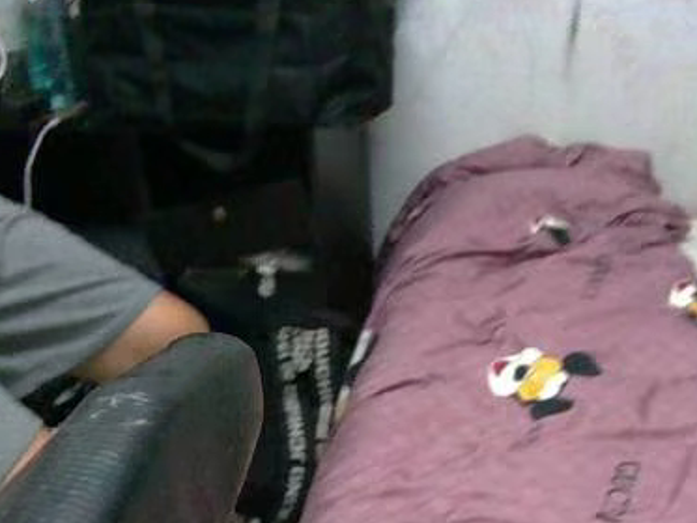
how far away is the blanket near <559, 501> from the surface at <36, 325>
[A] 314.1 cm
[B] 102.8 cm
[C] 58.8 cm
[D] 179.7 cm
[C]
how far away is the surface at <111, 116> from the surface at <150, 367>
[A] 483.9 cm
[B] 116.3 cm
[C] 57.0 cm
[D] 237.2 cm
[B]
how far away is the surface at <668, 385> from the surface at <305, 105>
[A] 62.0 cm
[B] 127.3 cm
[A]
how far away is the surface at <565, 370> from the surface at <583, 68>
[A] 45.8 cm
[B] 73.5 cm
[B]
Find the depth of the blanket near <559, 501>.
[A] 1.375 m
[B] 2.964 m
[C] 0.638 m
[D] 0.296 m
[C]
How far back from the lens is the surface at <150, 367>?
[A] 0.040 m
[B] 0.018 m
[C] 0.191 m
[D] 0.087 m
[D]
